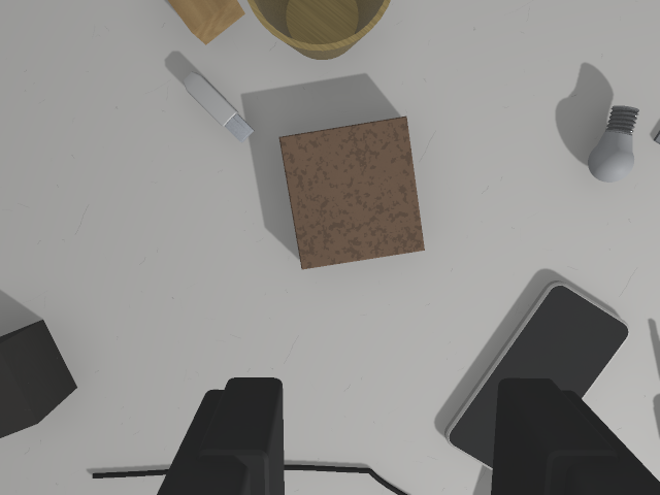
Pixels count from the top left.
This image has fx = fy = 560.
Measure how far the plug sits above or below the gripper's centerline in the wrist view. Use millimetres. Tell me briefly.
A correction of 70 mm up.
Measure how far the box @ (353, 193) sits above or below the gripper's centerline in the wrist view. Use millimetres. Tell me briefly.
A correction of 15 mm up.
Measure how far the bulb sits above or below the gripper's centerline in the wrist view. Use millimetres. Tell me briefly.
A correction of 44 mm up.
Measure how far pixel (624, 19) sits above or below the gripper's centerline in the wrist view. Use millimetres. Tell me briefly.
A correction of 126 mm up.
